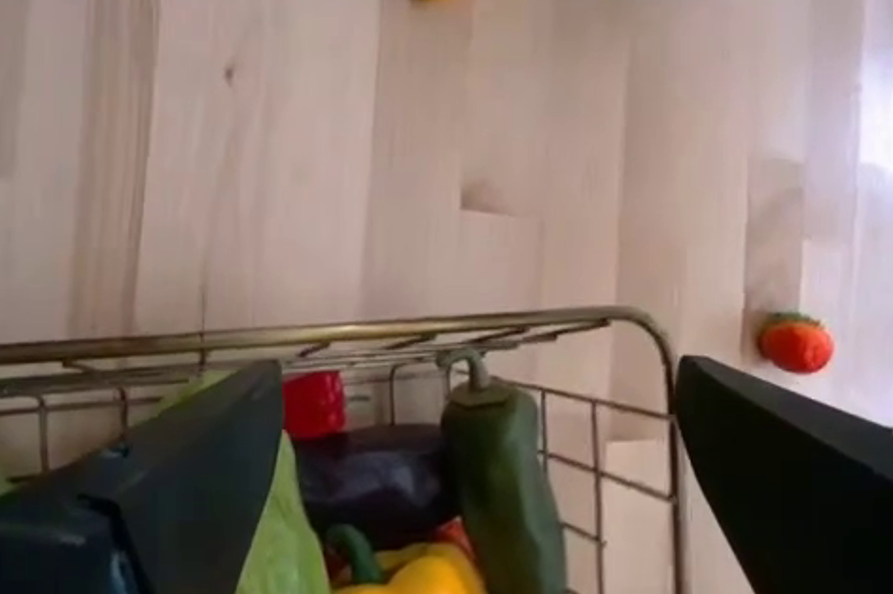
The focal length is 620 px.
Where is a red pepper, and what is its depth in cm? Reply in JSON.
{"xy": [315, 400], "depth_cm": 24.9}
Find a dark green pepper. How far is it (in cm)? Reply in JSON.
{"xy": [490, 417], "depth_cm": 21.8}
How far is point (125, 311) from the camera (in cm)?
25.0
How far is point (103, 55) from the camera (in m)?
0.246
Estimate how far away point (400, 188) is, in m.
0.291
